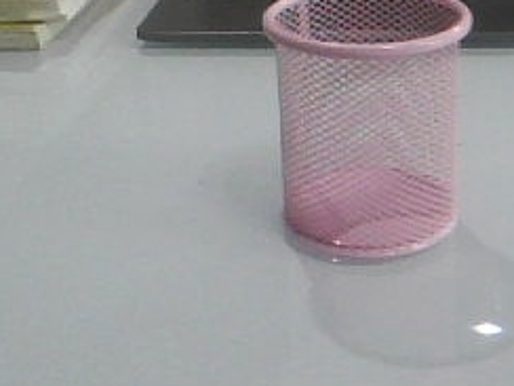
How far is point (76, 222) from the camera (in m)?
0.49
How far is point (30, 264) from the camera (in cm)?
45.4
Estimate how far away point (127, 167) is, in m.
0.54
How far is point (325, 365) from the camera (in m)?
0.39
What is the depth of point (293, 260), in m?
0.46
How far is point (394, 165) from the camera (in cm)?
43.2
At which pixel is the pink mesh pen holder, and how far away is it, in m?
(369, 68), 0.413 m
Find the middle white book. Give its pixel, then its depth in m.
(47, 3), 0.697 m
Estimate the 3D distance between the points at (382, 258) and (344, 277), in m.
0.02
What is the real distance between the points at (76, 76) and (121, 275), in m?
0.25
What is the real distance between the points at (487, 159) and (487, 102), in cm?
8.2
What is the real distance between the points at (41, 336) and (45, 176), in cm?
14.8
